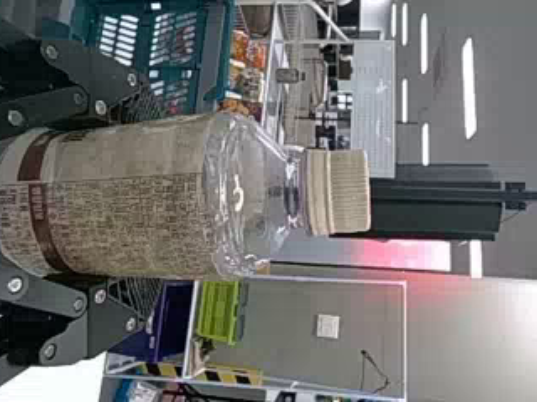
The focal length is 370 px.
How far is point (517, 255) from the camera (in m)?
2.92
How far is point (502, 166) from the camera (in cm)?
332.7
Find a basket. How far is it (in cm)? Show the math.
Position in the image: (220, 324)
Endpoints: (201, 308), (242, 314)
Span in pixels = sqrt((242 - 201)^2 + (314 - 308)^2) = 41 px
Real span: about 22.1 cm
Distance from the camera = focal length * real span / span in pixels = 370 * 22.1 / 41 = 199.4 cm
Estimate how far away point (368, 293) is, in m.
2.15
